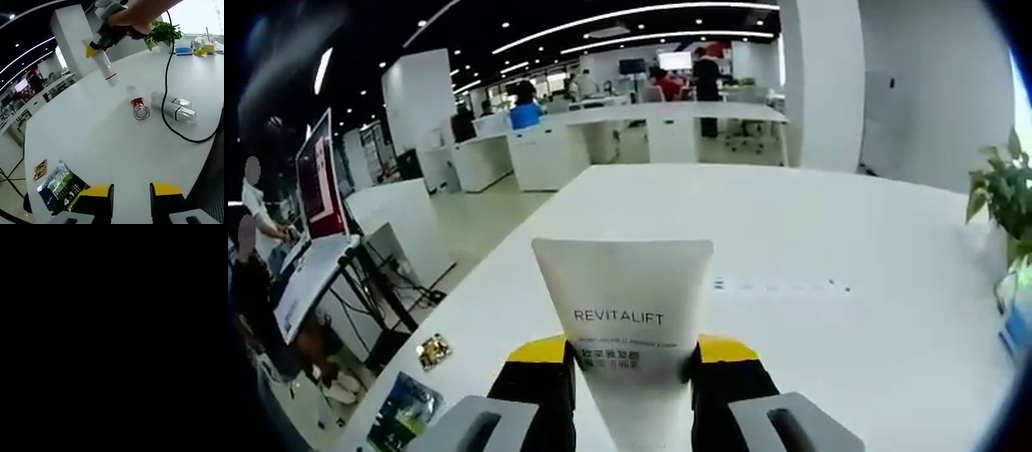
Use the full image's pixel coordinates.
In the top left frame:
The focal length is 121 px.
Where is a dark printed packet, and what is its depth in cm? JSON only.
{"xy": [60, 187], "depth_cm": 21.6}
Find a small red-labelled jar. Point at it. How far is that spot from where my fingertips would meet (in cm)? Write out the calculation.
Where the fingertips would meet: pixel (128, 175), depth ~ 12.4 cm
Small red-labelled jar: pixel (140, 108), depth ~ 29.6 cm
Forward = object depth - fingertip depth = 29.6 - 12.4 = 17.2 cm
Right of the fingertips ~ 2.7 cm
Down from the fingertips ~ -10.2 cm
Straight-line distance = sqrt(forward**2 + right**2 + down**2) = sqrt(17.2**2 + 2.7**2 + (-10.2)**2) = 20.2 cm
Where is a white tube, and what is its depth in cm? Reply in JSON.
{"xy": [106, 69], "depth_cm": 33.4}
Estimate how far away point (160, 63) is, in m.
0.680
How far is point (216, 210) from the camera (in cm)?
10.9
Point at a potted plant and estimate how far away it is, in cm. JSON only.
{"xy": [164, 34], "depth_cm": 80.3}
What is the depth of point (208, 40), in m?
0.602
